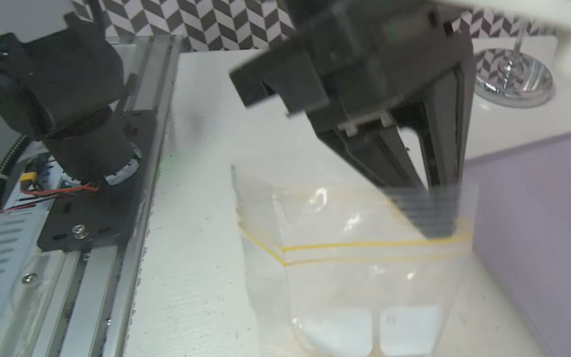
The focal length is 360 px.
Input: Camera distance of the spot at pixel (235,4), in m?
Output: Approx. 0.631m
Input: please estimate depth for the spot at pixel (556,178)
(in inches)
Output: Approx. 15.1in
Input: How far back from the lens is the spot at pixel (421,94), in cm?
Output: Approx. 13.4cm
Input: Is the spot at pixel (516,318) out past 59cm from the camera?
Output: Nope
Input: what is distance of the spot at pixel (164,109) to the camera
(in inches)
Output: Approx. 21.1in
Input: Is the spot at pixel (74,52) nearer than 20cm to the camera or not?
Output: Nope
